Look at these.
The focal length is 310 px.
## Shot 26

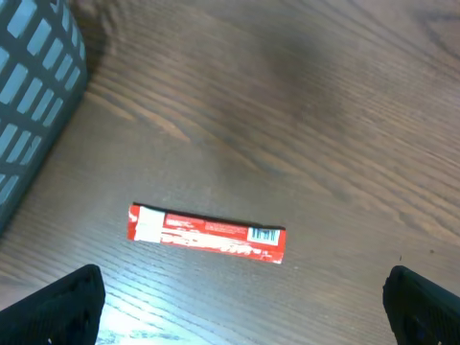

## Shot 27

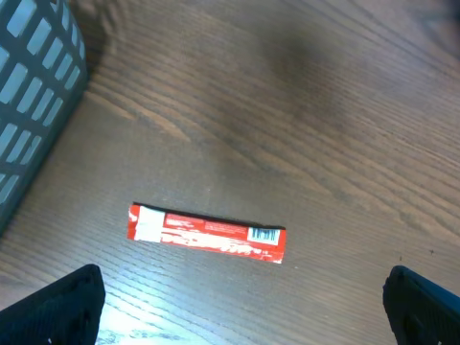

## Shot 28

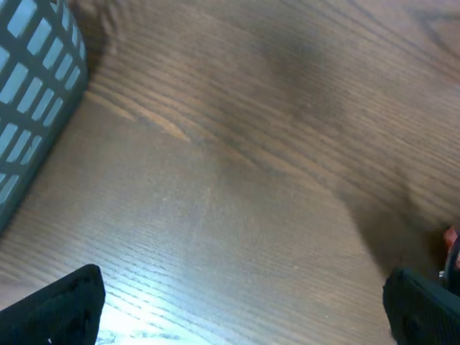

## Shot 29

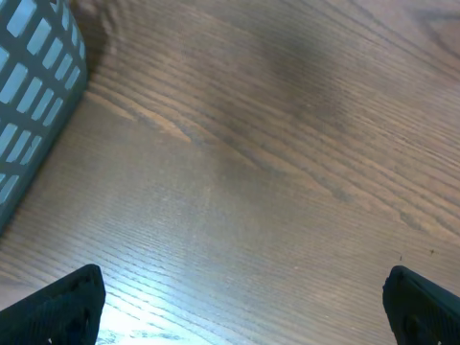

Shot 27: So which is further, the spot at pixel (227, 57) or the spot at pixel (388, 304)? the spot at pixel (227, 57)
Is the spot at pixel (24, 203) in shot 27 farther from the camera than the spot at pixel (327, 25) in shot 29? no
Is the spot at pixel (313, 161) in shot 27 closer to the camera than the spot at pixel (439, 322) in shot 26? no
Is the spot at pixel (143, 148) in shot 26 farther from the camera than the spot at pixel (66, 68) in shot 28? yes
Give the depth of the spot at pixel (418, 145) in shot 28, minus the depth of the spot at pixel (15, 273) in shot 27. 49 mm
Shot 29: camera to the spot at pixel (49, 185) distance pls 314 mm
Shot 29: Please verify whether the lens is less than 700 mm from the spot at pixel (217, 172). yes
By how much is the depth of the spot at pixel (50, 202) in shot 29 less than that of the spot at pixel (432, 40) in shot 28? 59 mm
